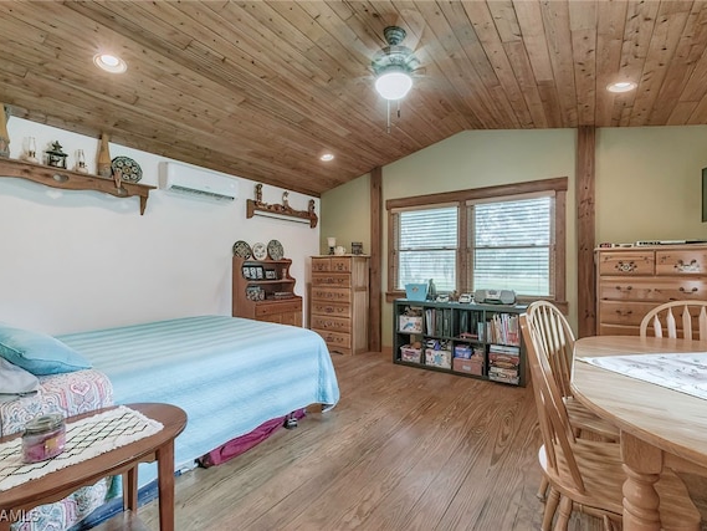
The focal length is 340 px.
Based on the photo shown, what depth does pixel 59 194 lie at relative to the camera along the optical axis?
2807 millimetres

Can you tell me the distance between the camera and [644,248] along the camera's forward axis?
9.19 feet

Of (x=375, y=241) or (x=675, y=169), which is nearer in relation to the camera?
(x=675, y=169)

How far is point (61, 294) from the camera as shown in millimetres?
2802

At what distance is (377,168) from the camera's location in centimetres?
475

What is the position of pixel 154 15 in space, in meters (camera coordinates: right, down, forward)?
(-1.19, -1.49, 2.02)

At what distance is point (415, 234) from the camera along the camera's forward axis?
4583 millimetres

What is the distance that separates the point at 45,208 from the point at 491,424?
12.8 ft

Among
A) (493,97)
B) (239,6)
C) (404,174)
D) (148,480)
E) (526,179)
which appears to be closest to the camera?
(148,480)

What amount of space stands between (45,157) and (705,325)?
4.66m

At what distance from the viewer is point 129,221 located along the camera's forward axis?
3235 millimetres

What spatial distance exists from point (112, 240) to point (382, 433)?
2895 mm

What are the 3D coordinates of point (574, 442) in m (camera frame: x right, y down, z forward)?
(0.90, 0.72, 1.38)

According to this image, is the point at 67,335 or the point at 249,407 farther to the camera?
the point at 67,335

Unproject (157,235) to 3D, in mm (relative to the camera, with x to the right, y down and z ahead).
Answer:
(-1999, -304, 3445)

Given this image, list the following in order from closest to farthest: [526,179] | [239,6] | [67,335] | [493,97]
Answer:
[239,6], [67,335], [493,97], [526,179]

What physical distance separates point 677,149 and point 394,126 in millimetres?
2600

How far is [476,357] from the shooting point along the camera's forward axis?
3710 millimetres

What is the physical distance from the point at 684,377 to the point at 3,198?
413 cm

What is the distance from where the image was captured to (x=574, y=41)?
208cm

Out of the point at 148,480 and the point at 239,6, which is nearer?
the point at 148,480

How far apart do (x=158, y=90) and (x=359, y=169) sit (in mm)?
2660

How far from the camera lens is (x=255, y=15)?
208cm
